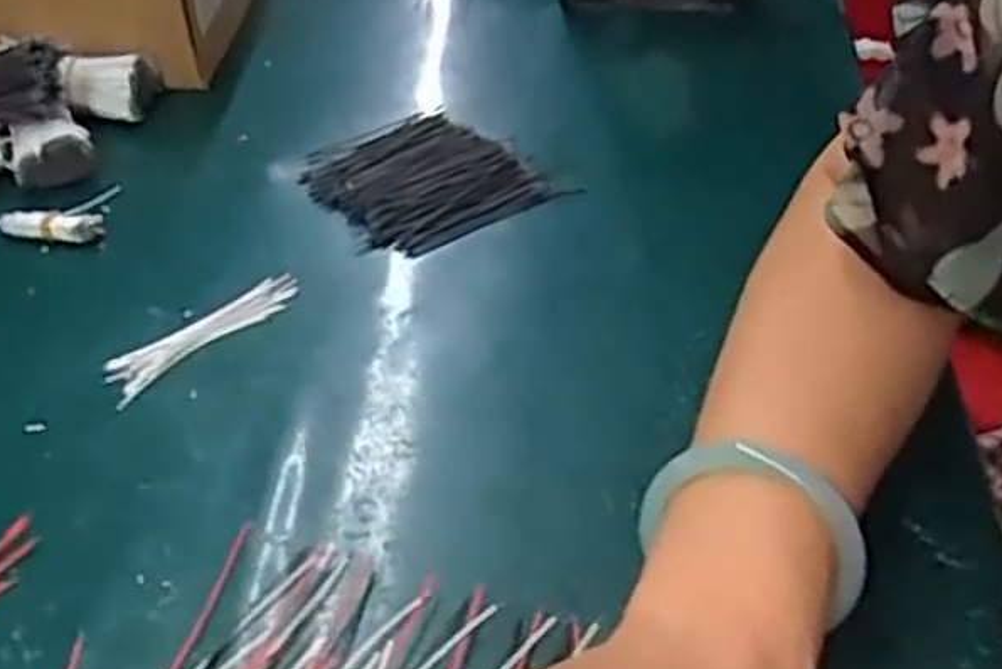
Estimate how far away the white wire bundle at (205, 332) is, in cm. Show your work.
Endpoints: (111, 383), (289, 274)
Physical size ≈ 9.5 cm
Apparent size = √((289 − 111)² + (383 − 274)²) = 209 px
Focal length ≈ 1110 px
Distance = focal length × physical size ÷ apparent size = 1110 × 9.5 ÷ 209 = 50.5 cm
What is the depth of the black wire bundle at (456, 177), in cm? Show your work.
Endpoints: (299, 175), (578, 189)
Physical size ≈ 14.4 cm
Apparent size = √((578 − 299)² + (189 − 175)²) = 279 px
Distance = focal length × physical size ÷ apparent size = 1110 × 14.4 ÷ 279 = 57.3 cm
